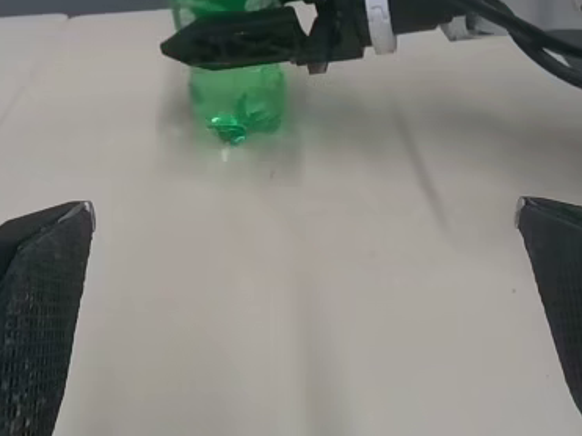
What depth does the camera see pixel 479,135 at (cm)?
36.2
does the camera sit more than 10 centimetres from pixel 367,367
Yes.
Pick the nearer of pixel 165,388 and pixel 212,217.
pixel 165,388
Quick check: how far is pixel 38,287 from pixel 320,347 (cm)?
20.3
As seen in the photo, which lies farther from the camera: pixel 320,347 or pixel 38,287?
pixel 320,347
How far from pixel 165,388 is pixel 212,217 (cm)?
9.8
